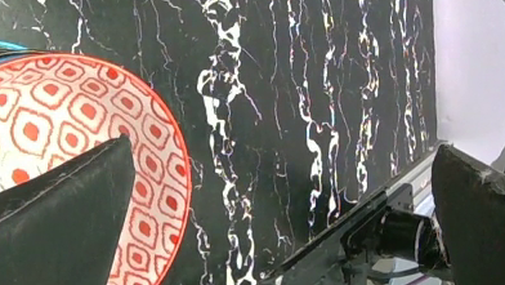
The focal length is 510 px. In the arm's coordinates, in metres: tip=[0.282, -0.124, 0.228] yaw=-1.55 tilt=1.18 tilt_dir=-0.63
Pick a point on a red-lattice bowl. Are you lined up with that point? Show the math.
Red-lattice bowl: pixel (25, 116)
Spot straight below the gripper: (39, 116)
Gap right in the picture ≈ -0.005 m
Gap up in the picture ≈ 0.001 m
Picture right, in the arm's axes = (cos(yaw), sin(yaw)) = (cos(-1.55), sin(-1.55)) = (0.021, -1.000)
Picture up, in the arm's axes = (-sin(yaw), cos(yaw)) = (1.000, 0.021)
Move = gap right × picture right + gap up × picture up = -0.005 × (0.021, -1.000) + 0.001 × (1.000, 0.021) = (0.001, 0.005) m
Target = tip + move = (0.282, -0.124) + (0.001, 0.005) = (0.283, -0.119) m
Distance to move = √(0.001² + 0.005²) = 0.005 m
Lined up (within 0.02 m)? 0.005 < 0.02, so yes
